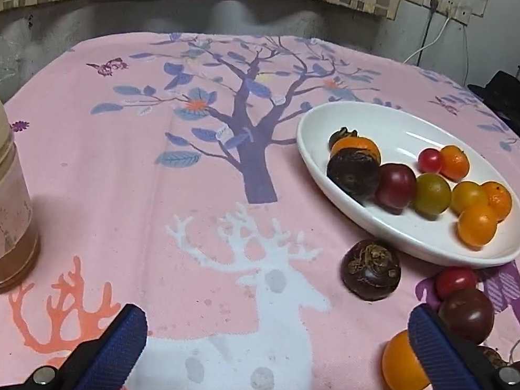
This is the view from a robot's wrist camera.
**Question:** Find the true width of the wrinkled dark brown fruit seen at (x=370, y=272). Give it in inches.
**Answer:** Around 1.6 inches, I'd say.

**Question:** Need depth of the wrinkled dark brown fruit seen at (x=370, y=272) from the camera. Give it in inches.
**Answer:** Roughly 8.0 inches from the viewpoint.

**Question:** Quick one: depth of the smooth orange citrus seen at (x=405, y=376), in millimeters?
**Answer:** About 148 millimeters from the camera.

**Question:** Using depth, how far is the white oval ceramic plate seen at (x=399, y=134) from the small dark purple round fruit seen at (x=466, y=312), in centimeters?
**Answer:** Around 26.3 centimeters, point to point.

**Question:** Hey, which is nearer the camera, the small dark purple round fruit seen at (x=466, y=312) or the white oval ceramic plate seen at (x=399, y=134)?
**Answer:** The nearer one is the small dark purple round fruit.

